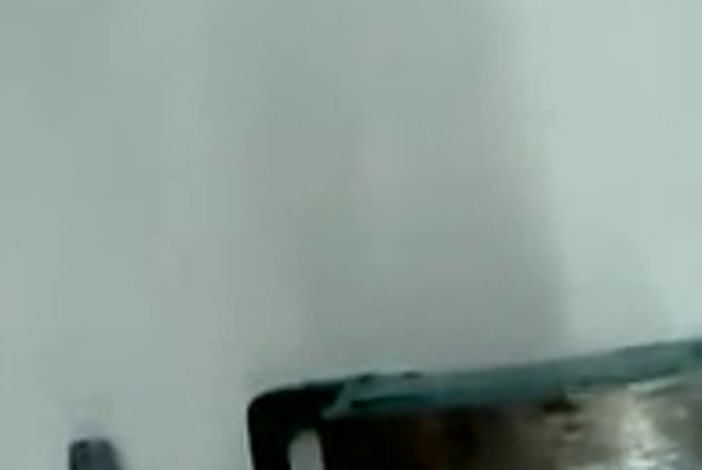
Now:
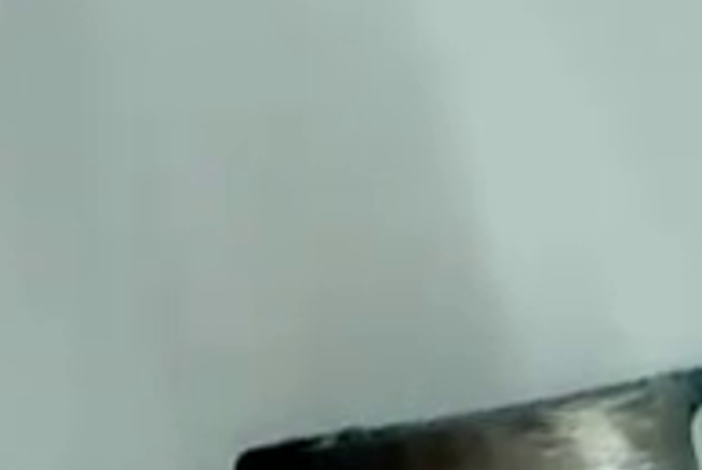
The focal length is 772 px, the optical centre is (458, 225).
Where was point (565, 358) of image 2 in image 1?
[598, 320]
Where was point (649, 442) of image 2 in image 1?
[678, 432]
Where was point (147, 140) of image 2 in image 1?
[163, 61]
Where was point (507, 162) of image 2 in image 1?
[547, 103]
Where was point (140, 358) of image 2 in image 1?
[152, 293]
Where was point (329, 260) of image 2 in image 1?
[352, 199]
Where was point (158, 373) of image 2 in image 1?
[170, 309]
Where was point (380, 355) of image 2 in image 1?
[401, 302]
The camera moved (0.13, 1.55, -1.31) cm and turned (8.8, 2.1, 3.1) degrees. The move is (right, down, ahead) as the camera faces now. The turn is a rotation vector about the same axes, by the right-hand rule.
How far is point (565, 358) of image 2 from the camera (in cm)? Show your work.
In image 1: (598, 320)
Lens distortion: small
Corrected for the turn = (598, 320) rotated by (-8.8, -2.1, -3.1) degrees = (581, 435)
Parallax in y = 435 - 358 = 77 px
Pixels from centre = 435 - 225 = 210 px
Depth = (focal length * move down - pixels from centre * move ahead) / parallax = (772 * 1.55 - 210 * (-1.31)) / 77 = (1196.6 - (-275.1)) / 77 = 1471.7 / 77 = 19.1 cm
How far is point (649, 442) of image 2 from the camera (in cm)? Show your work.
In image 1: (678, 432)
Lens distortion: too large to triangulate
Depth by eye ~ 14.8 cm
